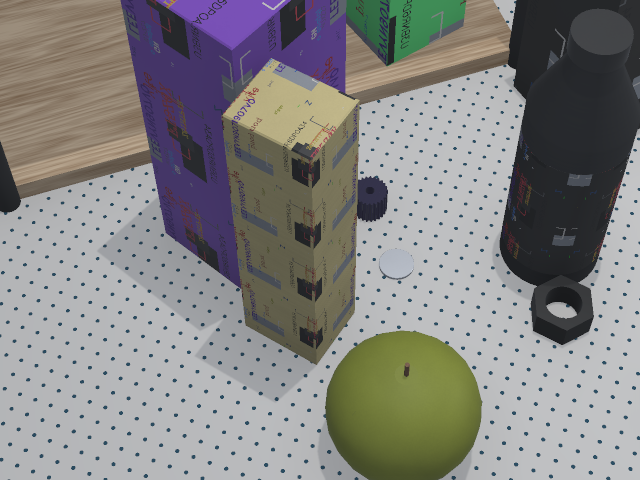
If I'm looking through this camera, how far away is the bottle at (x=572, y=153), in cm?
roughly 65.3 cm
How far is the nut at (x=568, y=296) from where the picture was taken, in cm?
roughly 74.5 cm
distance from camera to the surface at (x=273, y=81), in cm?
roughly 59.7 cm
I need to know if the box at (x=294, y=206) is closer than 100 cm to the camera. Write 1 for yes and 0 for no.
1
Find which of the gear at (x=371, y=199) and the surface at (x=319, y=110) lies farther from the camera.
the gear at (x=371, y=199)
